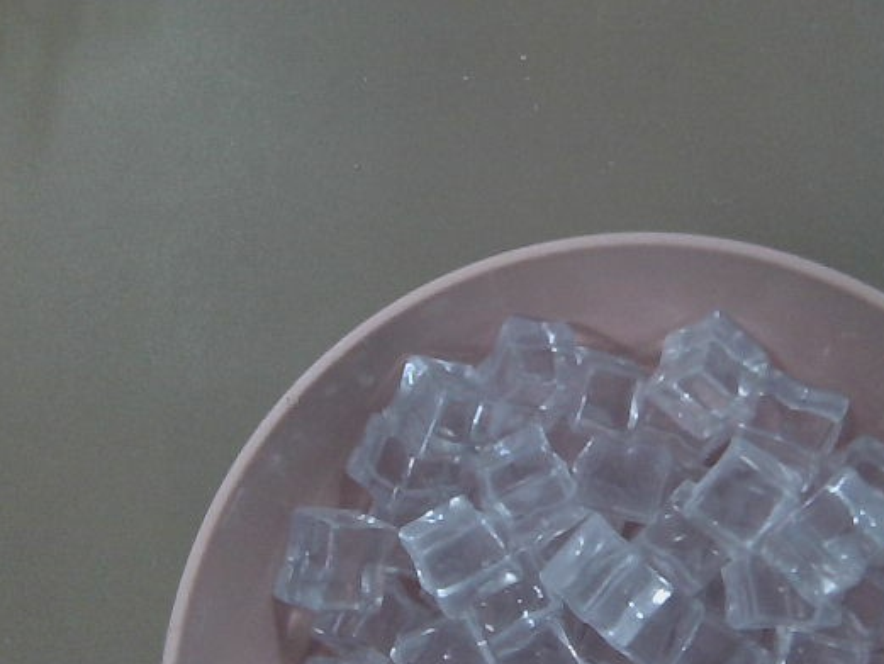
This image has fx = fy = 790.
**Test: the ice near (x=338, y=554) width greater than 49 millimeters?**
No

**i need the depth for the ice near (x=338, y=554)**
201 millimeters

